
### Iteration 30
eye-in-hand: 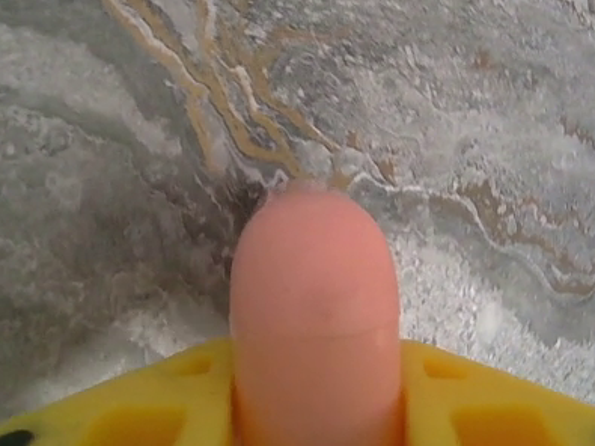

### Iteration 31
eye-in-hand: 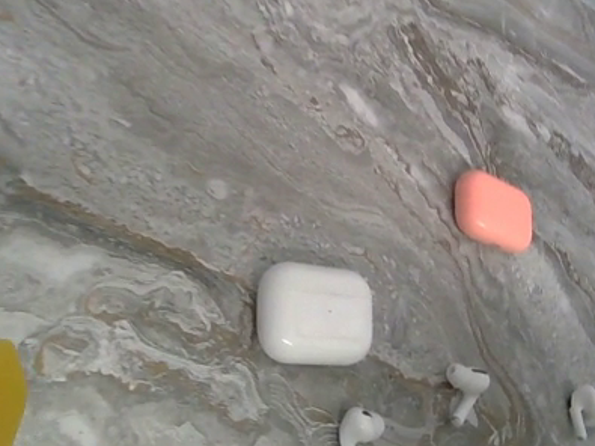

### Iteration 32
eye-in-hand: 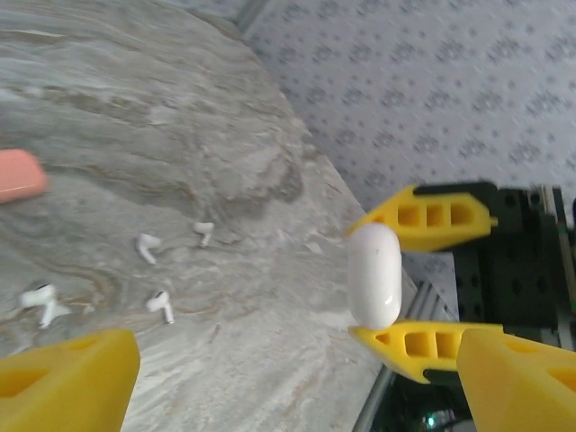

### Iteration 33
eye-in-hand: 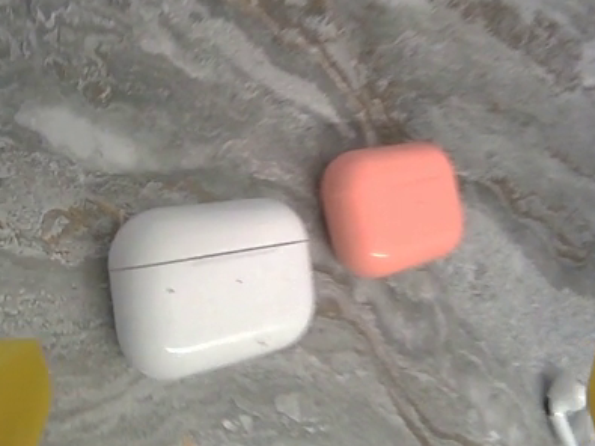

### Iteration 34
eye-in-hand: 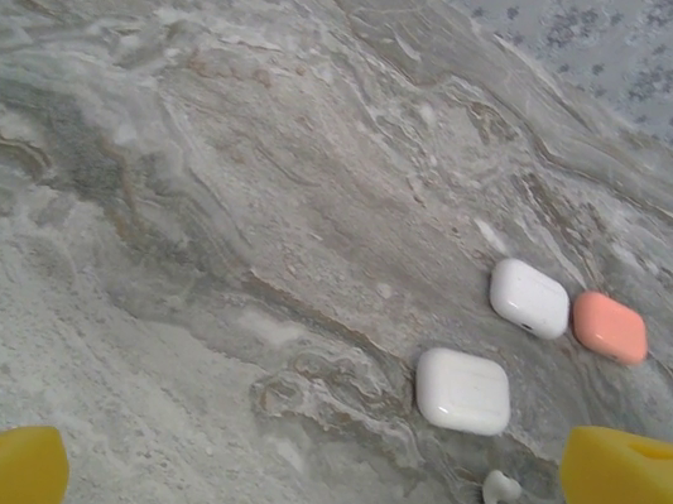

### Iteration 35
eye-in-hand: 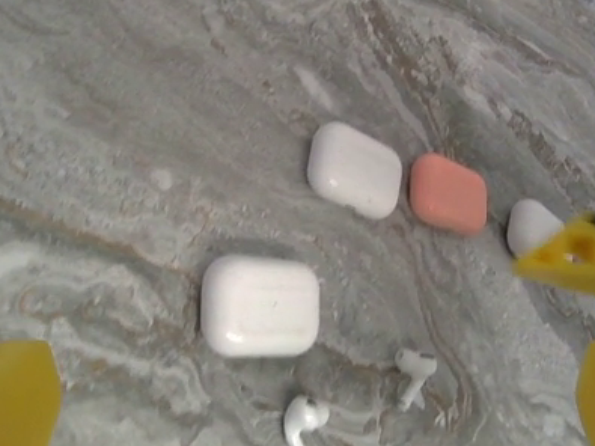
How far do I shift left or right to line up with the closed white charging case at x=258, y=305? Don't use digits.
two centimetres to the left

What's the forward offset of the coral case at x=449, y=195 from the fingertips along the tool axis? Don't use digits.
twenty-four centimetres

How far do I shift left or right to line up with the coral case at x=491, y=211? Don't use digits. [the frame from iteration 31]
eleven centimetres to the right

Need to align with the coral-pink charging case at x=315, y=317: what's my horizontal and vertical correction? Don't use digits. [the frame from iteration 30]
zero centimetres to the right, two centimetres up

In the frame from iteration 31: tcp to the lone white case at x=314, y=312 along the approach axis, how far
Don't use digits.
fourteen centimetres

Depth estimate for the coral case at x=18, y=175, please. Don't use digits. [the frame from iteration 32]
twenty-nine centimetres

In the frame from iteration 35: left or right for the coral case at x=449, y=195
right

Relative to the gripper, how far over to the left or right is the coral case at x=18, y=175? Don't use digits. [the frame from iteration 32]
twenty-three centimetres to the left

